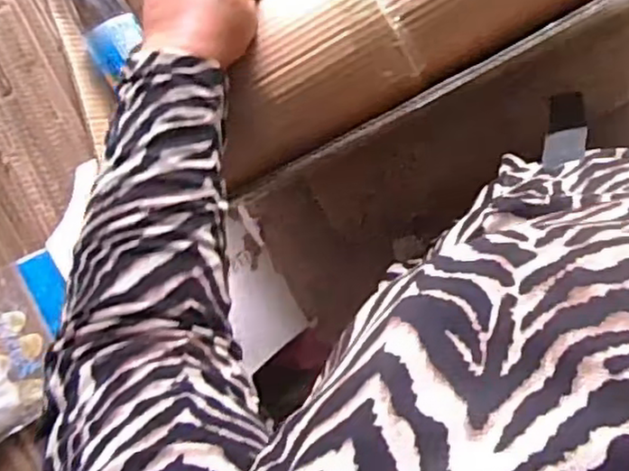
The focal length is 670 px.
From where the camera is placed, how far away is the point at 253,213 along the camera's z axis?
2.652 feet

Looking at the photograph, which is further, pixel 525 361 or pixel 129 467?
pixel 129 467

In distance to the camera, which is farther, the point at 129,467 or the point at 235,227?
the point at 235,227

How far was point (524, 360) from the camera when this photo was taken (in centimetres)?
22.6

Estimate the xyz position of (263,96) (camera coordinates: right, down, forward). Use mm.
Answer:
(-38, -105, 502)

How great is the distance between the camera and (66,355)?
384 millimetres

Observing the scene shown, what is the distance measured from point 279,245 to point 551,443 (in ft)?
1.957

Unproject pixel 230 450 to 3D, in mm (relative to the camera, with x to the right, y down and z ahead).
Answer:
(-34, 90, 298)

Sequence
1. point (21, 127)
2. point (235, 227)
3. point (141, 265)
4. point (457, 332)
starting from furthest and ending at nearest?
point (235, 227), point (21, 127), point (141, 265), point (457, 332)

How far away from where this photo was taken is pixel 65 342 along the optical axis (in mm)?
391

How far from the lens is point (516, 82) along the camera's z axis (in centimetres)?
70.9

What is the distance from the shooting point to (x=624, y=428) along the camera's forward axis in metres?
0.194

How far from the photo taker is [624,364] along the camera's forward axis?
0.208 m

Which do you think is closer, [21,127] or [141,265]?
[141,265]

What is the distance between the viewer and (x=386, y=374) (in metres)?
0.241

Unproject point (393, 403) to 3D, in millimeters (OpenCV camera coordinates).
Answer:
(28, 57, 233)

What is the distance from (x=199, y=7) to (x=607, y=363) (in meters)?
0.363

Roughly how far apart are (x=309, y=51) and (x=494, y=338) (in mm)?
322

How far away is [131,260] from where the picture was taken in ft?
1.351

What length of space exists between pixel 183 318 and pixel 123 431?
10.1cm

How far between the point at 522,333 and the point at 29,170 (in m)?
0.628

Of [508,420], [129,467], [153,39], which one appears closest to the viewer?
[508,420]

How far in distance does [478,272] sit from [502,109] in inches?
20.16
